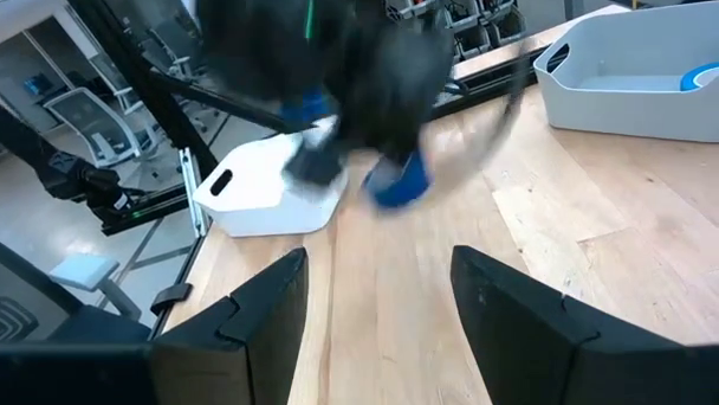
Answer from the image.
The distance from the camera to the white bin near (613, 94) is 38.2 centimetres.
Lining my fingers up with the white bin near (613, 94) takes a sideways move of 26.2 centimetres to the right.
